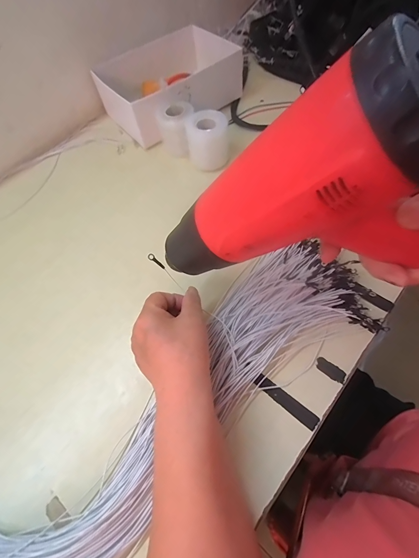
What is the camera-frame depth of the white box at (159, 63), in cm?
51.9
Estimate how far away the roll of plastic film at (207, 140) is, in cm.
44.5
